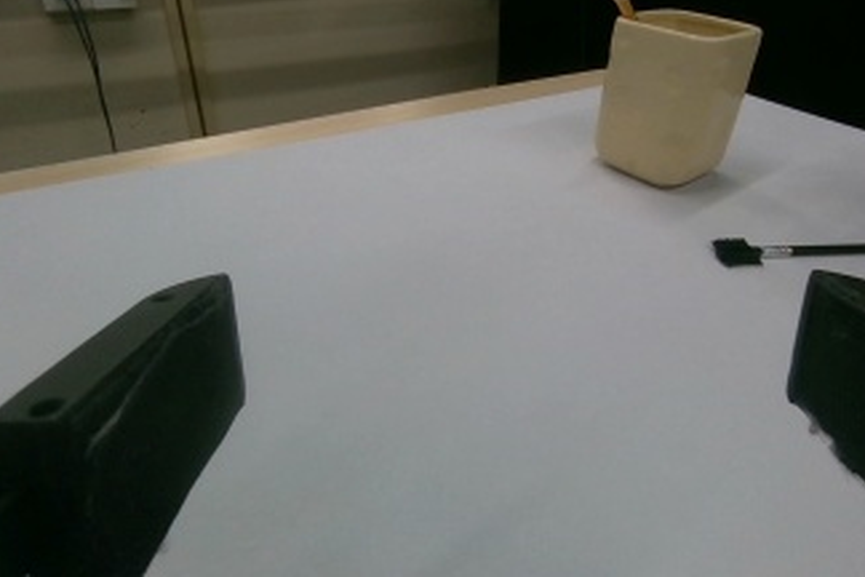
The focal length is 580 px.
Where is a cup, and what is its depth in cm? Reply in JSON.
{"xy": [682, 52], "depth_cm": 37.8}
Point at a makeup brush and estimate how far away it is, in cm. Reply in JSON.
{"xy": [738, 252], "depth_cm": 35.6}
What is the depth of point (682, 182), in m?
0.431
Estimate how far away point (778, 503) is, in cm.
21.4
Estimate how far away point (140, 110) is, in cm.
137.5
